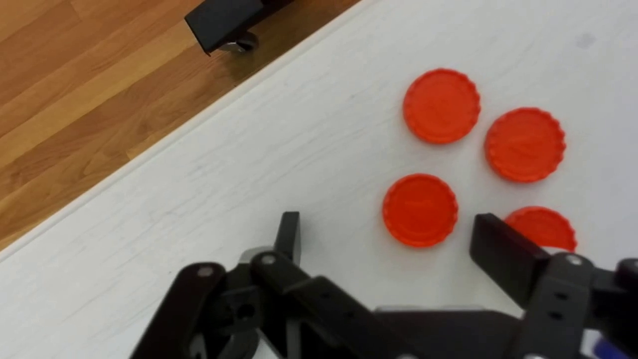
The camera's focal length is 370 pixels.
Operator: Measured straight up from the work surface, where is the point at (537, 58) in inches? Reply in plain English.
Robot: Its height is 0.0 in.
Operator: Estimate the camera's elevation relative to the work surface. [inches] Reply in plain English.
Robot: It's 6.3 in up.
